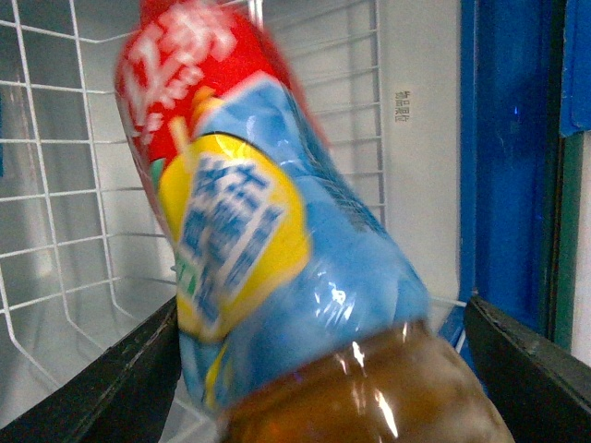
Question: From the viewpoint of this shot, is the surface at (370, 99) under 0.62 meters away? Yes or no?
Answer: yes

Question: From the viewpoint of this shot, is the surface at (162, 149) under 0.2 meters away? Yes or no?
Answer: yes

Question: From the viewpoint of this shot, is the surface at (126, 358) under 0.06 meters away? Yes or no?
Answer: no

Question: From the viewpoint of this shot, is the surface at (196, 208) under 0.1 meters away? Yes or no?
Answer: yes

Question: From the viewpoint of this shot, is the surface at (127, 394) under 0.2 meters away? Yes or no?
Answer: yes

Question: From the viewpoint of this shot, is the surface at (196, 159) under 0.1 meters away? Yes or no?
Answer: yes

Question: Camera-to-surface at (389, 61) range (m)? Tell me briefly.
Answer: It's about 0.421 meters away.

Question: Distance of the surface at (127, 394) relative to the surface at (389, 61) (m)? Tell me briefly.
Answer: Around 0.438 meters.

